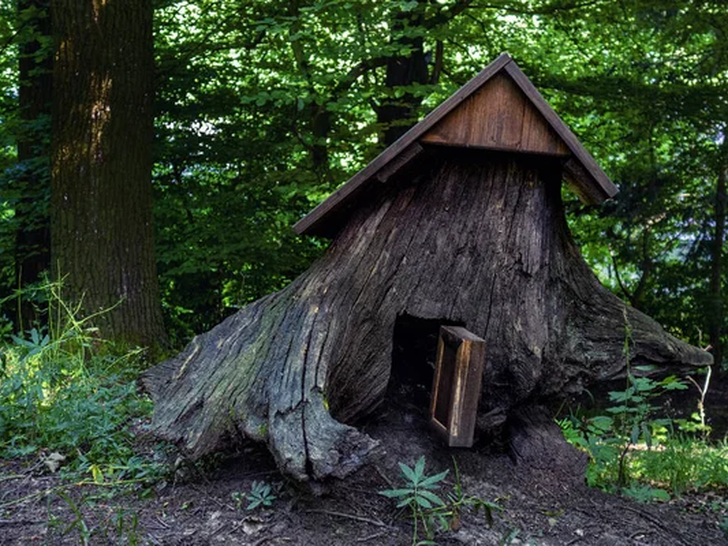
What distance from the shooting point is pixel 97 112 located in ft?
20.7

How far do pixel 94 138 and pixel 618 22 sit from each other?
6.37 meters

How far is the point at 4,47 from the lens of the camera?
788 centimetres

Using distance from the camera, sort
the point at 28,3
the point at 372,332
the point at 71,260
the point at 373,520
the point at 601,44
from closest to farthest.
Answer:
the point at 373,520 < the point at 372,332 < the point at 71,260 < the point at 28,3 < the point at 601,44

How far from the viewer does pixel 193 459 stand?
3.46 m

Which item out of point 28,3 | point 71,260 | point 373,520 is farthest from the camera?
point 28,3

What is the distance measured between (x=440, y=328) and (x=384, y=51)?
402 centimetres

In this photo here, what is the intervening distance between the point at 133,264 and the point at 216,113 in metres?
3.30

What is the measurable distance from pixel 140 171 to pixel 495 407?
385 cm

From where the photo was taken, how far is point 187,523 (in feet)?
10.8

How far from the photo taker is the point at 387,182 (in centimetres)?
422

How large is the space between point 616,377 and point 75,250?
4257mm

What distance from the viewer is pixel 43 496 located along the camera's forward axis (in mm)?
3515

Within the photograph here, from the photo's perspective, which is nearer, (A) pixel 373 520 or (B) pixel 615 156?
(A) pixel 373 520

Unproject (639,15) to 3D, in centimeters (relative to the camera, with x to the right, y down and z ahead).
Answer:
(349, -326, 969)

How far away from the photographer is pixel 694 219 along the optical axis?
10952mm

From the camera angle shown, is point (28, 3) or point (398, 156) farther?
point (28, 3)

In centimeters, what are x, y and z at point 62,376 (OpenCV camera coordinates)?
(-192, 66, 495)

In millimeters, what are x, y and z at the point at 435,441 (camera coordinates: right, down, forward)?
(371, 880, 4016)

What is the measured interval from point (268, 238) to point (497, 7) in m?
3.76

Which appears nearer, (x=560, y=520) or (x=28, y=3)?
(x=560, y=520)

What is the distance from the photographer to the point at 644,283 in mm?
11387

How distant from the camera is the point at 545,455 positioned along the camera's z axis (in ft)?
13.4
